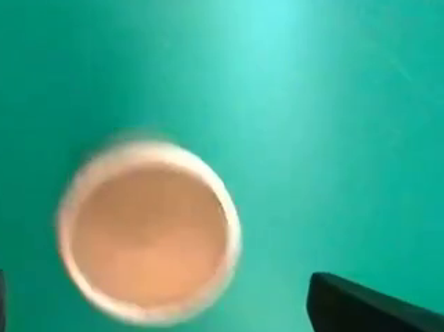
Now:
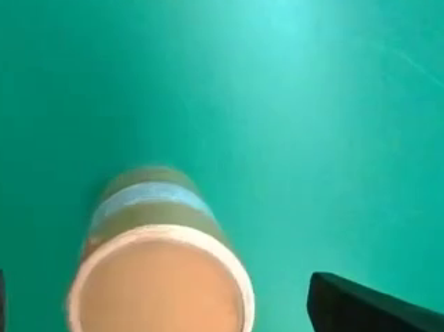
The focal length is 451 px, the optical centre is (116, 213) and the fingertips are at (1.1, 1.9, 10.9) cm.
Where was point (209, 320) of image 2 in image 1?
[193, 250]
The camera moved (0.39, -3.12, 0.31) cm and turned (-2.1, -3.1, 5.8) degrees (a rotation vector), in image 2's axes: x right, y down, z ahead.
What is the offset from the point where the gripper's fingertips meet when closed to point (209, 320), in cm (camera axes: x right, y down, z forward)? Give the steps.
In image 1: (193, 250)
Lens distortion: small
With the camera's turn undone = (193, 250) rotated by (2.1, 3.1, -5.8) degrees = (221, 224)
Disparity in y = 224 − 320 = -96 px
Pixels from centre = 224 − 213 = 11 px
Depth = (focal length × move down − pixels from centre × move ahead) ÷ disparity = (451 × (-3.12) − 11 × 0.31) ÷ (-96) = (-1407.12 − 3.41) ÷ (-96) = -1410.53 ÷ (-96) = 14.7 cm
Right of the camera = (x − centre x) × depth ÷ focal length = (209 − 116) × 14.7 ÷ 451 = 3.0 cm
Down from the camera = (y − centre y) × depth ÷ focal length = (320 − 213) × 14.7 ÷ 451 = 3.5 cm
From the fingertips = (right, down, depth) − fingertips = (3.0, 3.5, 14.7) − (1.1, 1.9, 10.9) = (1.9, 1.6, 3.8) cm
Between the fingers? no
